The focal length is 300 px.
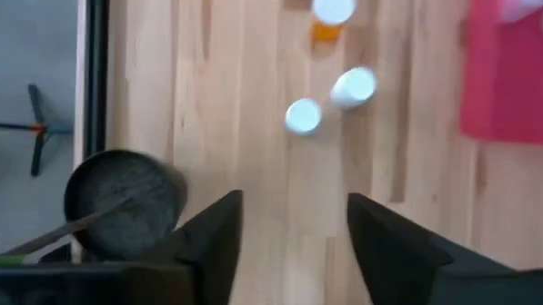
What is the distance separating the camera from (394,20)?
1.252ft

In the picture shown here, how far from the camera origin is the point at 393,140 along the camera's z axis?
15.05 inches

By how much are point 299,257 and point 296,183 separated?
98 mm

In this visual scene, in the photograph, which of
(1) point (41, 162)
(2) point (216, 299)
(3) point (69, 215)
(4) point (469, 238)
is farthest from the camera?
(1) point (41, 162)

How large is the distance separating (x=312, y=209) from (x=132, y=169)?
0.223 meters

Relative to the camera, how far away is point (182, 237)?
71mm

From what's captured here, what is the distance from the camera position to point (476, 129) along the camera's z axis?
333mm

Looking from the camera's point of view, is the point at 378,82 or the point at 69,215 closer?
the point at 69,215

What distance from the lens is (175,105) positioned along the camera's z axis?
398 mm

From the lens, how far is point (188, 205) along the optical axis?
39.7 cm

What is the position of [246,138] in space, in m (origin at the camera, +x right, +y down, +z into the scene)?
(-0.034, -0.019, 0.393)

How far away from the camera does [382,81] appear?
0.383 metres

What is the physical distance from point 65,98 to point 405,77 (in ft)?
4.577

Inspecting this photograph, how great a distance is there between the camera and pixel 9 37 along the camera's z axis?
128.8cm

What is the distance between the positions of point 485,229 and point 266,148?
0.304 meters

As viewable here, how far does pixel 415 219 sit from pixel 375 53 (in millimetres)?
223

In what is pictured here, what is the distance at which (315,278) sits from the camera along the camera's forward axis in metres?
0.388

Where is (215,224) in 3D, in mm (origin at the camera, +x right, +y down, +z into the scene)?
(-15, 19, 78)

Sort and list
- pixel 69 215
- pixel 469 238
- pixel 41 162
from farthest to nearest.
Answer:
pixel 41 162, pixel 469 238, pixel 69 215

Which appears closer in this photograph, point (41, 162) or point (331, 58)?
point (331, 58)

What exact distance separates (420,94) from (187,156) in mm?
317

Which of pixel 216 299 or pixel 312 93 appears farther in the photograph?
pixel 312 93

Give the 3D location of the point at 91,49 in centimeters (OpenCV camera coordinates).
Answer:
(-23.9, -13.7, 39.0)
